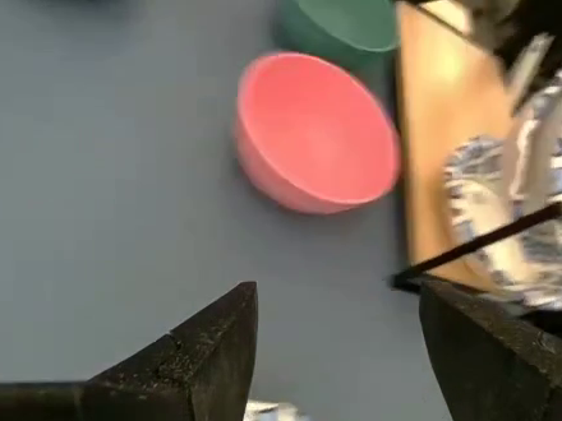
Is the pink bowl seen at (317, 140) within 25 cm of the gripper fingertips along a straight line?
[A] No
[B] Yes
[A] No
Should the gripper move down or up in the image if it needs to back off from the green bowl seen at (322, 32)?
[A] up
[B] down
[B] down
